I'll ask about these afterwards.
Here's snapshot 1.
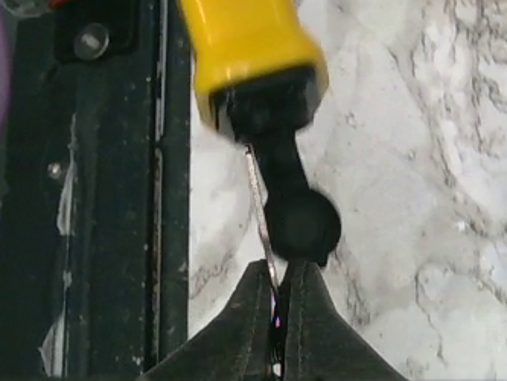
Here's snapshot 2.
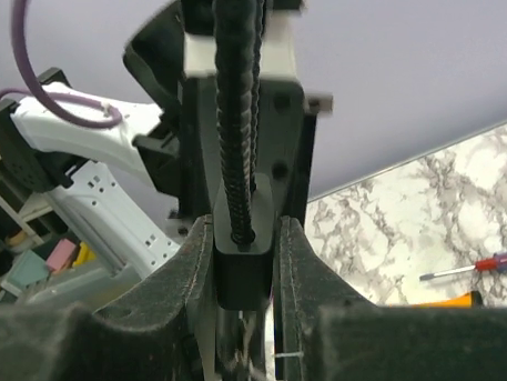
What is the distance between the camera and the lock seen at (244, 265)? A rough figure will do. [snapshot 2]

5 inches

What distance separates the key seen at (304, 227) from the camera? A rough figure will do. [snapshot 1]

6 inches

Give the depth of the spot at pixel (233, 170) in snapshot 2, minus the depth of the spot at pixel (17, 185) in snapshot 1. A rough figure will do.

-15 inches

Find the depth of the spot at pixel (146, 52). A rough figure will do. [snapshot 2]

11 inches

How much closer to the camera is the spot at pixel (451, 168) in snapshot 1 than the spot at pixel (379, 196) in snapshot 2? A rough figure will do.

17 inches

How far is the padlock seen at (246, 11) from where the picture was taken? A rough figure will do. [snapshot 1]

5 inches

